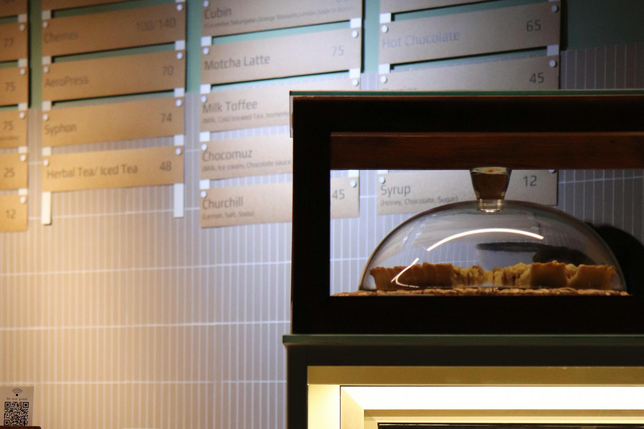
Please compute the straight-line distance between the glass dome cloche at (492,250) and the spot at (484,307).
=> around 0.11 m
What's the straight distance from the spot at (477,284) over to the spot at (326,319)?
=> around 0.18 m
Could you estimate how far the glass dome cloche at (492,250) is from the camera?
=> around 1.86 m
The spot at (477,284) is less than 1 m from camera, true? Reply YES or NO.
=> NO
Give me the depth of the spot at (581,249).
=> around 1.89 m
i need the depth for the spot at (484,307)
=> around 1.78 m
